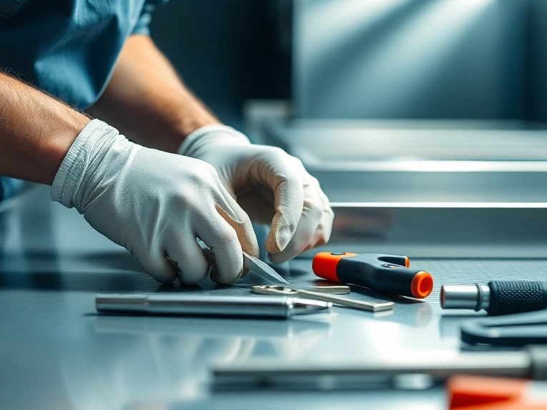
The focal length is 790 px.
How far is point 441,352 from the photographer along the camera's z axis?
0.65 metres

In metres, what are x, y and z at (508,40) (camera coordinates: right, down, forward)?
(0.85, -0.60, 2.86)

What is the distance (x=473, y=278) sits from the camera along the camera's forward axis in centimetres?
93

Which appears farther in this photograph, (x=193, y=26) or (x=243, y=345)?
(x=193, y=26)

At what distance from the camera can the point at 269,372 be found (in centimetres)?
55

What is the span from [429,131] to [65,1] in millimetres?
1604

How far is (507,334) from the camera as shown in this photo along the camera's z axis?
24.4 inches

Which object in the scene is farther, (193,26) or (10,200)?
(193,26)

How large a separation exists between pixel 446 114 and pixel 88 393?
8.19ft

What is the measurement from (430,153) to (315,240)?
109 centimetres

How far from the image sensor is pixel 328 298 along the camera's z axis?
81cm

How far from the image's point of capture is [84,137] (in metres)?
0.95

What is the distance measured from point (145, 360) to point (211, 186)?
327 millimetres

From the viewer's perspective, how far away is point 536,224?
41.5 inches

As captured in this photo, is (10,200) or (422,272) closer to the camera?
(422,272)

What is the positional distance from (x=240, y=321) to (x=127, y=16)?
0.77 m

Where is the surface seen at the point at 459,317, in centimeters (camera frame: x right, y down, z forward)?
(18, 11, 75)

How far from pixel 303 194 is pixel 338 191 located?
337mm

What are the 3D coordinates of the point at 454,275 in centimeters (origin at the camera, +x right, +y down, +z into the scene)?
(22, 9, 95)

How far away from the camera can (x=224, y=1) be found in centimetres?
352

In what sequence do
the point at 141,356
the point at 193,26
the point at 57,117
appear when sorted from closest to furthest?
the point at 141,356 < the point at 57,117 < the point at 193,26

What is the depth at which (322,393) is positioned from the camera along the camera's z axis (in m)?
0.55

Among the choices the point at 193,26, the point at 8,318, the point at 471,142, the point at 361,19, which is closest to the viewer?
the point at 8,318
